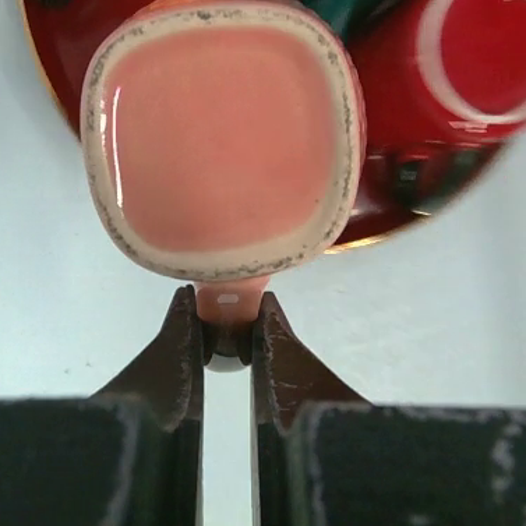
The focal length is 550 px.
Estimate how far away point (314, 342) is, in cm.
32.7
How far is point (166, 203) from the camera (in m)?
0.099
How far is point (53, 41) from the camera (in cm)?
29.0
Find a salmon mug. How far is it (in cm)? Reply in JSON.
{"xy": [222, 99], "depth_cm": 9.5}
